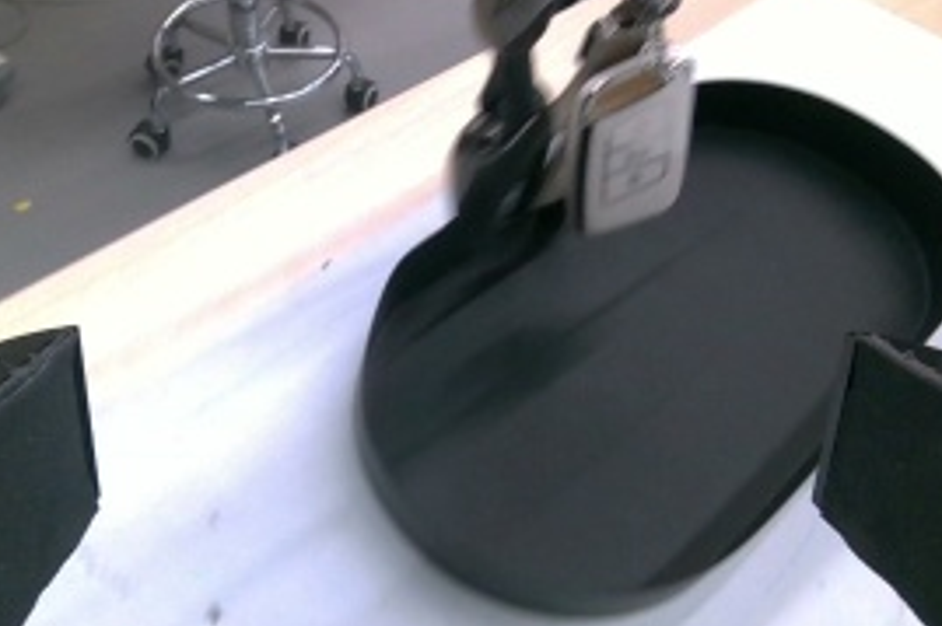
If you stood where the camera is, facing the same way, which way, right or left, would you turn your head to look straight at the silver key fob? Right.
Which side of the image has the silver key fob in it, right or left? Right.
